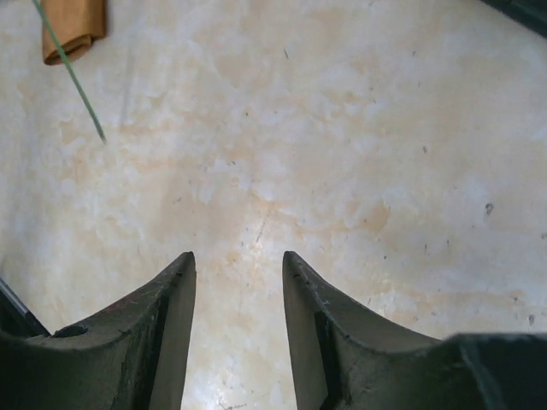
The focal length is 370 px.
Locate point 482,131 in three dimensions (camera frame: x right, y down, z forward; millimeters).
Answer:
(106, -38, 195)

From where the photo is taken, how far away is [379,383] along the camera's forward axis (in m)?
0.05

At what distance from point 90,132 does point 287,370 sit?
30.2cm

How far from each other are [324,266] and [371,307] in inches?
1.49

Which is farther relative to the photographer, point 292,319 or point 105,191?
point 105,191

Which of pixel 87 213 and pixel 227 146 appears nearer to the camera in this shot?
pixel 227 146

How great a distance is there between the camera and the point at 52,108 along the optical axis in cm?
41.5

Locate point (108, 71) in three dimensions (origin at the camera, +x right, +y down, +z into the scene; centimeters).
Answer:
(-16.4, -13.3, 35.6)

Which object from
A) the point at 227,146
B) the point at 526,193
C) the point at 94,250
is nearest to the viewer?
the point at 526,193

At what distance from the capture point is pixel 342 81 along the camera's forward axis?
0.764 feet

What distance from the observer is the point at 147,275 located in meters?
0.33

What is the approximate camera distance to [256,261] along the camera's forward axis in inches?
10.61

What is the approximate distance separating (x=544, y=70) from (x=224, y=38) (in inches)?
7.98

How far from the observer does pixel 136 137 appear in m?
0.34

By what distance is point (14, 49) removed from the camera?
46.1 cm

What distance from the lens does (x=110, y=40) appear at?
0.35 m

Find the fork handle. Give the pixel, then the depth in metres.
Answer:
[70, 73], 0.391 metres

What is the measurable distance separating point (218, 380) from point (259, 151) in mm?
183
